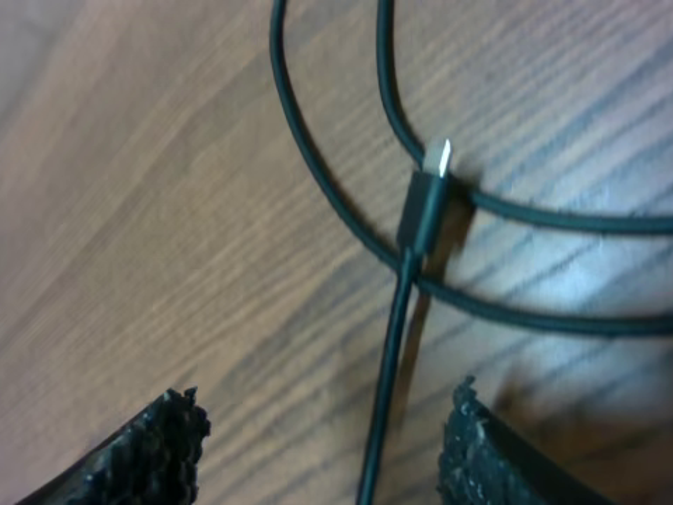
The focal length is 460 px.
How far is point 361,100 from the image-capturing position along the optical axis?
15.4 cm

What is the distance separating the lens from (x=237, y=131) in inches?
7.34

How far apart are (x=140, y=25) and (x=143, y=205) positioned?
102 mm

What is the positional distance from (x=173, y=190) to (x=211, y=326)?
2.65 inches

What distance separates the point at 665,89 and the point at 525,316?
0.205 ft

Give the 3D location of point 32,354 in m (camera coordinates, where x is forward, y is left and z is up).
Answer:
(0.263, 0.179, -0.060)

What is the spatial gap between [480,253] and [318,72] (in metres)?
0.090

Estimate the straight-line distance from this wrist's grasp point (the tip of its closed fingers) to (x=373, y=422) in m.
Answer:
0.042

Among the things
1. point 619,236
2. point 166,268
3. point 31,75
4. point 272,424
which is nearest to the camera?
point 619,236

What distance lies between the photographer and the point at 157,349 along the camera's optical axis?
0.652 ft

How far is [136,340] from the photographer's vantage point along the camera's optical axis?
20.8 centimetres

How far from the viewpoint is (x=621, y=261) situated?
10.7 centimetres

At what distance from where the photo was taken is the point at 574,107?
117mm

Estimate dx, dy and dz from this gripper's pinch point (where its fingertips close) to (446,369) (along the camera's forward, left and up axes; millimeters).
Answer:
(32, -33, 2)

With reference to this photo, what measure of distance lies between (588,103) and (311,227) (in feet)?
0.294

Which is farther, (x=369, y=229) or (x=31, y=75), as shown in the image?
(x=31, y=75)

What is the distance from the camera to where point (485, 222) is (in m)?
0.125

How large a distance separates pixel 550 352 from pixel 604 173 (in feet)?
0.150

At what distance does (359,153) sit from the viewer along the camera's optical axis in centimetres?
15.2

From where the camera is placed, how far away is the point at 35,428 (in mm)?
250

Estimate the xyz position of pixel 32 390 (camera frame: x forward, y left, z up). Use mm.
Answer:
(258, 175, -80)

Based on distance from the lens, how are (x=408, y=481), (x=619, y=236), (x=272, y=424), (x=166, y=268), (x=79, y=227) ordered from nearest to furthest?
(x=619, y=236)
(x=408, y=481)
(x=272, y=424)
(x=166, y=268)
(x=79, y=227)

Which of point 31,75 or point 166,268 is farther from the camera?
point 31,75

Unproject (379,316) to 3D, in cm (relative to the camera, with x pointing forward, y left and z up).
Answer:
(14.1, -1.3, -2.0)

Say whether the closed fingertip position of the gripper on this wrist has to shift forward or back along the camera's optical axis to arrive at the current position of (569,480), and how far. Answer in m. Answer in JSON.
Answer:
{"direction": "back", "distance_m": 0.034}

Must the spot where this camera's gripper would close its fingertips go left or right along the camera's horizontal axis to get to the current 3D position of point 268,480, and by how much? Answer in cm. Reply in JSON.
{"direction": "left", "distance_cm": 2.2}

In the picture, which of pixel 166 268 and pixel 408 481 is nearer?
pixel 408 481
